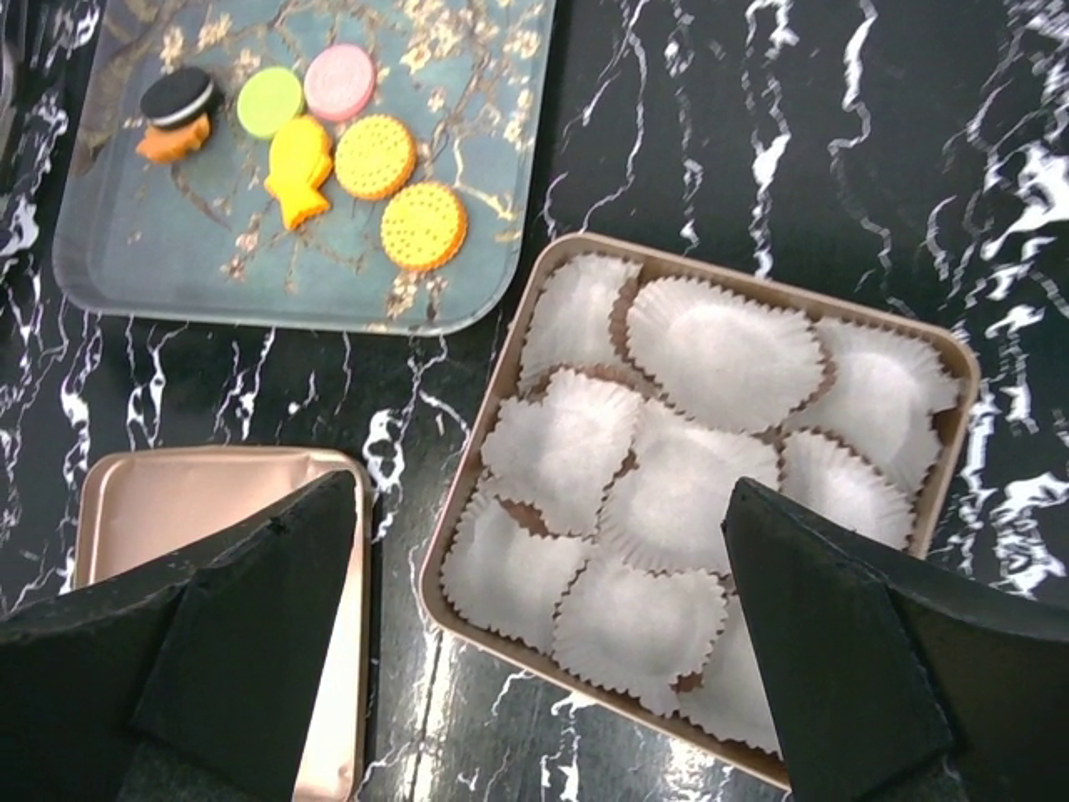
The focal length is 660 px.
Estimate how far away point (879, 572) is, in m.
0.089
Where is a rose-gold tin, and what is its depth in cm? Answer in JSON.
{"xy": [151, 502], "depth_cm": 38.4}
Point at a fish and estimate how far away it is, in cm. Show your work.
Location: (303, 162)
Endpoints: (294, 228), (303, 115)
Apparent size = sqrt((303 - 294)^2 + (228 - 115)^2) = 113 px
Actual size ≈ 6.4 cm
Distance from the camera = focal length * actual size / apparent size = 660 * 6.4 / 113 = 37.4 cm
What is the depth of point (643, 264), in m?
0.303
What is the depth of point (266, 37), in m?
0.406
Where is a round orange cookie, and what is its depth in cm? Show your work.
Location: (425, 221)
Endpoints: (424, 182), (424, 269)
Apparent size = 269 - 182 = 87 px
Actual size ≈ 4.9 cm
Distance from the camera = focal length * actual size / apparent size = 660 * 4.9 / 87 = 37.2 cm
